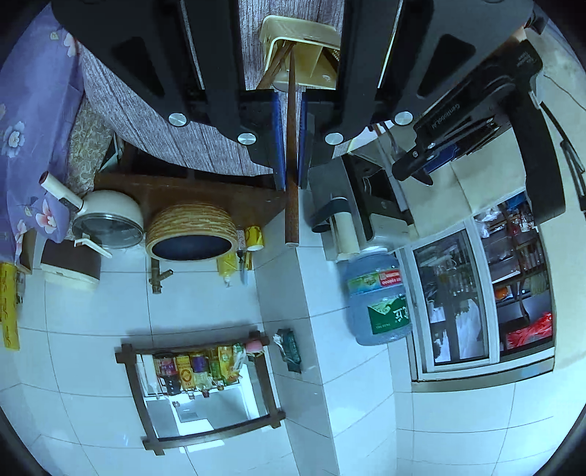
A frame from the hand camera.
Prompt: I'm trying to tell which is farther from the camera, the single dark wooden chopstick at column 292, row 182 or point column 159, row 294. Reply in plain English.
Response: The more distant is point column 159, row 294.

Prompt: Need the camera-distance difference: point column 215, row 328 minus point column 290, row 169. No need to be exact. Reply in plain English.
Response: I'd say 880 mm.

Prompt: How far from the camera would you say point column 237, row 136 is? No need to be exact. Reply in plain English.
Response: Depth: 81 mm.

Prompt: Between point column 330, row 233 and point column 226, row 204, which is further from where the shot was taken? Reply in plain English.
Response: I think point column 330, row 233.

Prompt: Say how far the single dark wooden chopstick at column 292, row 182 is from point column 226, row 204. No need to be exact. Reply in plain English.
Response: Straight line: 780 mm.

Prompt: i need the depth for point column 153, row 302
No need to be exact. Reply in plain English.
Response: Looks like 872 mm.

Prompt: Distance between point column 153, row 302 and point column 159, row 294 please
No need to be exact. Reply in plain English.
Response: It's about 51 mm.

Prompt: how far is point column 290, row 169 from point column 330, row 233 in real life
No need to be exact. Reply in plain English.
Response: Roughly 891 mm in a straight line.

